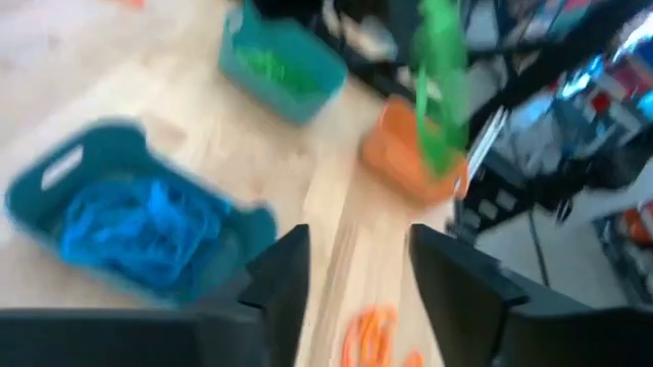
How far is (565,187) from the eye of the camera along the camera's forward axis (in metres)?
0.644

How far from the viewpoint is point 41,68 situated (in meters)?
0.294

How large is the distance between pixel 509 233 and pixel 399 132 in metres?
2.132

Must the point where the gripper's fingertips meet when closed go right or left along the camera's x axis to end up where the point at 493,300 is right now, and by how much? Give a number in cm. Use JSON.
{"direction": "right", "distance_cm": 2.1}

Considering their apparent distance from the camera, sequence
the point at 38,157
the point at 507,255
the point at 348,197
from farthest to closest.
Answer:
1. the point at 507,255
2. the point at 348,197
3. the point at 38,157

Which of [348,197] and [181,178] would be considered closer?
[181,178]

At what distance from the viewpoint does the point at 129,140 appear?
0.827ft

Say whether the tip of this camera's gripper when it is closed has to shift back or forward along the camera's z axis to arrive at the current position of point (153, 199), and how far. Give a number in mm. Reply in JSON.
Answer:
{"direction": "forward", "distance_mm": 131}

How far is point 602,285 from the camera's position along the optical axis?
8.494 feet

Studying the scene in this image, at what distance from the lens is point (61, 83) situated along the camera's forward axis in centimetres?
29.7

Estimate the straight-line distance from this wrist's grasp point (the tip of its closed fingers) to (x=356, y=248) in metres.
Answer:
0.272

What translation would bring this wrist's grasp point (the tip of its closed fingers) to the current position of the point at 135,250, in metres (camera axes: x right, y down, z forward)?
(-0.144, 0.025, 0.116)

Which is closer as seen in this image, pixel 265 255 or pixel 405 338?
pixel 265 255

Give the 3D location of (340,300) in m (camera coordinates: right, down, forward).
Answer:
(0.011, 0.114, 0.330)

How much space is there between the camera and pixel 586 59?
0.463 meters

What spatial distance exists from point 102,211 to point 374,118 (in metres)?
0.403

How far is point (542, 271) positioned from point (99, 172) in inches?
103.54

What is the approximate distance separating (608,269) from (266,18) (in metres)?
3.686

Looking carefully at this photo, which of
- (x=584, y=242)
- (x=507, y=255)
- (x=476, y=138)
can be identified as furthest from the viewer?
(x=584, y=242)

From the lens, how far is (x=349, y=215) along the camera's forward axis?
15.58 inches

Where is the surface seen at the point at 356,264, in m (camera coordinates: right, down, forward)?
(0.030, 0.086, 0.364)

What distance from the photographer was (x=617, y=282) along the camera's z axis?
2.760 metres

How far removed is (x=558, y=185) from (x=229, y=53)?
2.129 ft

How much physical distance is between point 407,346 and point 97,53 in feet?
1.436

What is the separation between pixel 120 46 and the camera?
13.86 inches

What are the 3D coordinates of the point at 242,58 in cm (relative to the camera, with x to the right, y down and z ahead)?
(-10.1, -14.9, 38.3)
